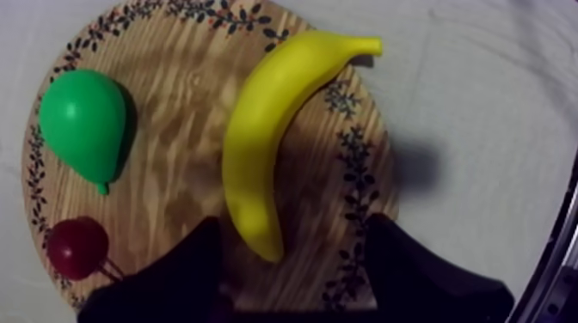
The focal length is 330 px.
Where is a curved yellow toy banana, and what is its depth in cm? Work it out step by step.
Location: (266, 129)
Endpoints: (235, 227), (330, 32)
Size in pixels = sqrt((330 - 235)^2 + (227 - 32)^2) = 217 px
True size ≈ 13.6 cm
Distance = focal length * true size / size in pixels = 330 * 13.6 / 217 = 20.7 cm
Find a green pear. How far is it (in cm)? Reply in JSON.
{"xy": [81, 120], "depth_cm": 18.7}
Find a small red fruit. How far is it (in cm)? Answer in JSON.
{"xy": [76, 246], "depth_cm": 21.3}
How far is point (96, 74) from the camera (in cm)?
19.8
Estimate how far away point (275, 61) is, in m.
0.193
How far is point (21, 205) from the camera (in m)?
0.260
